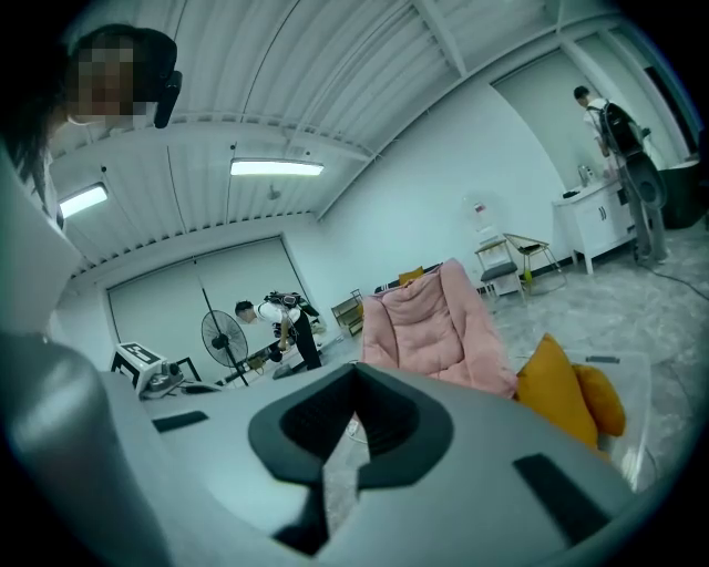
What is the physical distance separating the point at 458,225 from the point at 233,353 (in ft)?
11.125

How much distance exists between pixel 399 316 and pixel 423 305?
0.517 feet

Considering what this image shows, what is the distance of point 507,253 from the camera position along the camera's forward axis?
57.47 inches

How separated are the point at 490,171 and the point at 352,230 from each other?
2513 millimetres

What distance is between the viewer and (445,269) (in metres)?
0.841

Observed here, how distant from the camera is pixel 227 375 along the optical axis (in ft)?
6.668

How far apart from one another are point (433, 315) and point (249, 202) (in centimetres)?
298.9

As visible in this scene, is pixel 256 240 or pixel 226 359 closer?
pixel 226 359

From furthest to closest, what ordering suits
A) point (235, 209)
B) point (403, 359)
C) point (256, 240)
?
point (256, 240) > point (235, 209) > point (403, 359)

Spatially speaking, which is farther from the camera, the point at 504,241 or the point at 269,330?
the point at 269,330

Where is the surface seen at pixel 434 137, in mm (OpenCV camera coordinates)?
(1113, -1976, 1760)

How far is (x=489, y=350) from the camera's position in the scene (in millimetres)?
433

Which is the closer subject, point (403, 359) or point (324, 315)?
point (403, 359)

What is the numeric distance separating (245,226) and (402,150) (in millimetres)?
3016

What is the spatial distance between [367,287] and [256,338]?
2338 millimetres

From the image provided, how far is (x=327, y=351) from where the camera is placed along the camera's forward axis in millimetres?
2881

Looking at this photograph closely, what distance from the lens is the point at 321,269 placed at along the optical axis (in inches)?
137.89

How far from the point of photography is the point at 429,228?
90.36 inches

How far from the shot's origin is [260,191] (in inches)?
87.92

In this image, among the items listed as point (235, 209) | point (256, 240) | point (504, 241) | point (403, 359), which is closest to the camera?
point (403, 359)

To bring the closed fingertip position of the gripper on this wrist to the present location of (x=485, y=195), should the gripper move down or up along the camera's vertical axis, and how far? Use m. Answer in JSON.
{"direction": "up", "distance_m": 1.110}

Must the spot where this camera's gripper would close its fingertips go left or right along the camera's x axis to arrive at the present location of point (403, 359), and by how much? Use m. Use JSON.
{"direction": "right", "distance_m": 0.272}

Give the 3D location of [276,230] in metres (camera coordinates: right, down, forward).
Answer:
(-1.578, -0.982, 3.095)

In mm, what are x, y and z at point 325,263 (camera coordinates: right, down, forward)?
(-652, -365, 3600)

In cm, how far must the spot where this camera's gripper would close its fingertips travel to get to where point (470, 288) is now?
78.8

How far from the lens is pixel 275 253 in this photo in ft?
10.466

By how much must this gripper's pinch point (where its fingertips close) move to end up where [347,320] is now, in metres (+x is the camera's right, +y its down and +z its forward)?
(-0.143, 0.769, 3.153)
